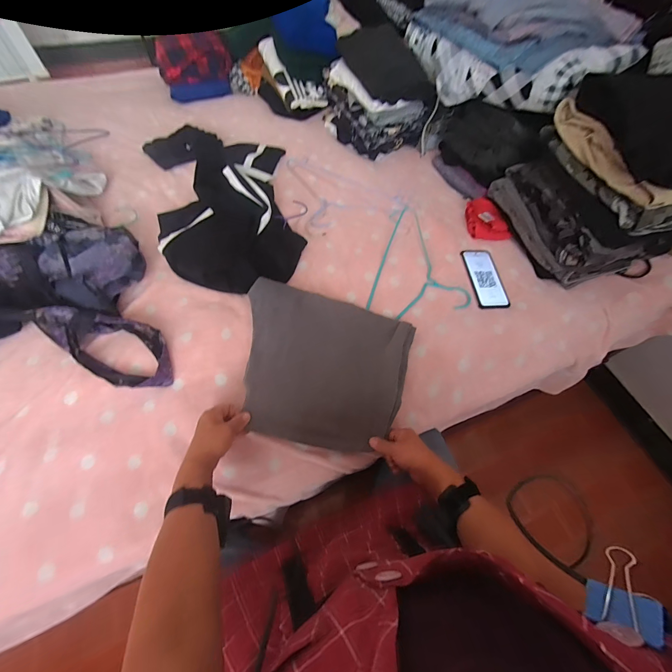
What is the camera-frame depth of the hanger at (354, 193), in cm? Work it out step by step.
Edges: (284, 159), (407, 210)
Physical size across the view: about 36.7 cm
Size in the image = sqrt((407 - 284)^2 + (210 - 159)^2) = 133 px
Focal length: about 310 px
Distance from the camera = focal length * physical size / size in the image = 310 * 36.7 / 133 = 85.5 cm
